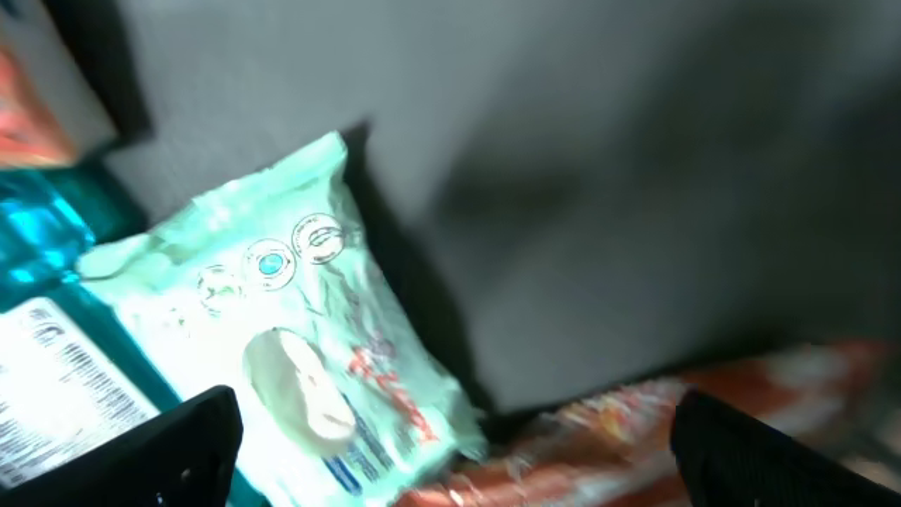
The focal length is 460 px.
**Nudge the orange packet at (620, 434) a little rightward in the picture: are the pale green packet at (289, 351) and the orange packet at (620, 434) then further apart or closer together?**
further apart

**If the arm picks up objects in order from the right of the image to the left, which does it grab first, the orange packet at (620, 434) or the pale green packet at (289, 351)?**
the orange packet

